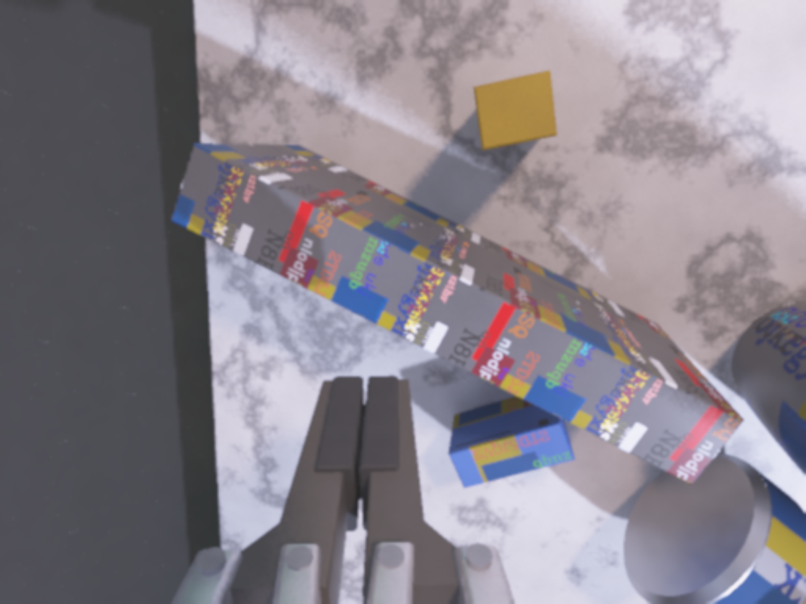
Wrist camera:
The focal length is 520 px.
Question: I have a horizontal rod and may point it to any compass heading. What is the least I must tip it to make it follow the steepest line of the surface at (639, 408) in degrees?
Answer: Approx. 0 degrees

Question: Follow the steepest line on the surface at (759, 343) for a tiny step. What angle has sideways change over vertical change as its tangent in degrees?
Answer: Approx. 5 degrees

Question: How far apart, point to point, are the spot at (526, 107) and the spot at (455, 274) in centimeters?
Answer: Approx. 6.5 cm

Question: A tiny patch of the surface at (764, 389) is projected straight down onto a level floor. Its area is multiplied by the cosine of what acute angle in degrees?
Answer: Approx. 87 degrees

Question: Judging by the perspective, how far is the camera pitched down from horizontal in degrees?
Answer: Approx. 71 degrees

